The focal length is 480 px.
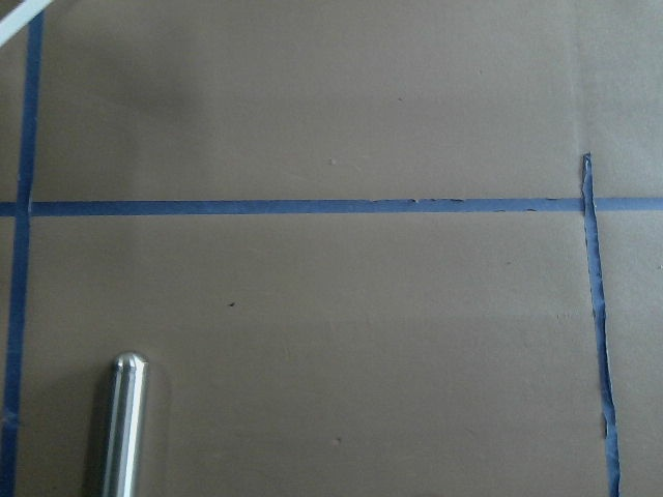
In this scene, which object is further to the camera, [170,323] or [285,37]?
[285,37]

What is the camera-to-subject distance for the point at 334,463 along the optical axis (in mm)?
289

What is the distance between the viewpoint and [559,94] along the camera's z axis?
33.9cm

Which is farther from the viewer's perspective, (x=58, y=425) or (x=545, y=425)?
(x=545, y=425)

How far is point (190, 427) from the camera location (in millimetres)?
284

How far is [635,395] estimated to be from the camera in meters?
0.315

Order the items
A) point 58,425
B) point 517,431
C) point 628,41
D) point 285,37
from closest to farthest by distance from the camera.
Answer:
1. point 58,425
2. point 517,431
3. point 285,37
4. point 628,41

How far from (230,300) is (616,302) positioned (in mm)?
255

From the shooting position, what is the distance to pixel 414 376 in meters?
0.301

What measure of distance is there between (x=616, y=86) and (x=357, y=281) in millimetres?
236

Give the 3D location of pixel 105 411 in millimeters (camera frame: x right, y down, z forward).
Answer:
(-133, 94, 281)

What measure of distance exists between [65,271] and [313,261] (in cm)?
15.0

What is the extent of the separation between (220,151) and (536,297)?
0.226 meters

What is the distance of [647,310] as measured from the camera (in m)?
0.324

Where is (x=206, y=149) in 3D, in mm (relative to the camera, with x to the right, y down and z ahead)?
(-80, -65, 308)

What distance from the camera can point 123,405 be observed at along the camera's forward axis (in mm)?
283

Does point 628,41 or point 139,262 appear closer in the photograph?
point 139,262

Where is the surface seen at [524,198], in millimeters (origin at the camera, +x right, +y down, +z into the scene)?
(130, -36, 326)

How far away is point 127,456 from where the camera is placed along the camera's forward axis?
281 millimetres

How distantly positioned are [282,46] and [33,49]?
0.527 ft

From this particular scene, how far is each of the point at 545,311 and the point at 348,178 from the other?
6.12 inches

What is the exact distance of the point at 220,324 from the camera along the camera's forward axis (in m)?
0.294

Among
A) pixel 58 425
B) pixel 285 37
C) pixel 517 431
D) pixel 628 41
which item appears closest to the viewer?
pixel 58 425
